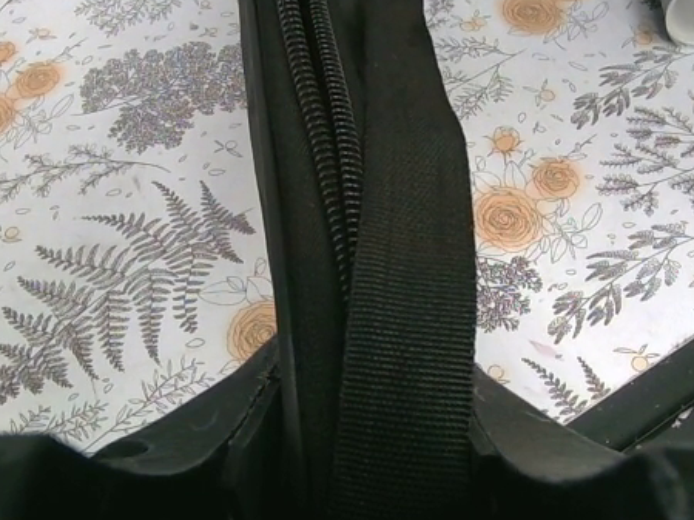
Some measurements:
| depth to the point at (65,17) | 42.2cm. |
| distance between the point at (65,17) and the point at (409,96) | 40.1cm. |
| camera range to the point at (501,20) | 40.9cm. |
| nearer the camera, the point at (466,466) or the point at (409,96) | The point at (466,466). |
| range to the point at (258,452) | 8.9cm. |
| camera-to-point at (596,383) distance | 29.0cm. |
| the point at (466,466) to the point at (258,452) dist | 3.0cm. |
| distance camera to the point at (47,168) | 36.1cm. |
